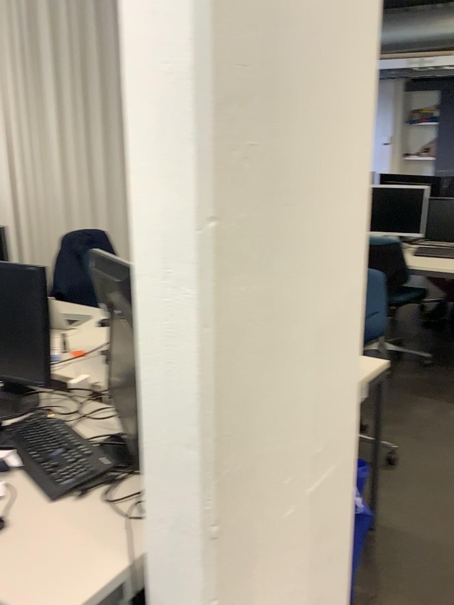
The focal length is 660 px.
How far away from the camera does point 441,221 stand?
471 cm

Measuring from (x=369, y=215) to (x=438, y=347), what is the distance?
110 centimetres

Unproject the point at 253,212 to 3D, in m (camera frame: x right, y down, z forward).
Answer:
(0.05, -0.16, 1.16)

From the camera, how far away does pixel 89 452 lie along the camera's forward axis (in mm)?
1722

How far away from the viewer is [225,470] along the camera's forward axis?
120cm

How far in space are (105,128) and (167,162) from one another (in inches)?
156

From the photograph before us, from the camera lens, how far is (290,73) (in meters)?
1.20

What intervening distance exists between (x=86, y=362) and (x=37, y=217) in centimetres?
207

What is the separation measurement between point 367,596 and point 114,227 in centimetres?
342

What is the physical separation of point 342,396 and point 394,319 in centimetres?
319

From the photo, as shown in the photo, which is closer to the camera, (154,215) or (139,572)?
(154,215)

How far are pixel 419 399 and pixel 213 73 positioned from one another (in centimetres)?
329

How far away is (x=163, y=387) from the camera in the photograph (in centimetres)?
114

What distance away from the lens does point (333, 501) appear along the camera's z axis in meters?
1.71

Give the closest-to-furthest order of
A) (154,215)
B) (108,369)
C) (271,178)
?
1. (154,215)
2. (271,178)
3. (108,369)

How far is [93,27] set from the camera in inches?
179

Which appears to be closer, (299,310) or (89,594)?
(89,594)

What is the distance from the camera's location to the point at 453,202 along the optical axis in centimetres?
475

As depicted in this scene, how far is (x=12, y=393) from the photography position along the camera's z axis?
214 centimetres

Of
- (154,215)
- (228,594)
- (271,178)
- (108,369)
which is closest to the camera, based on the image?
(154,215)

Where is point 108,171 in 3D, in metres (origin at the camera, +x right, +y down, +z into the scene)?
(-0.87, -0.95, 4.81)

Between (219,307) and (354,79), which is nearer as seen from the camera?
(219,307)

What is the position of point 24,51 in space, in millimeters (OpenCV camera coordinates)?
(-1240, -1539, 4069)
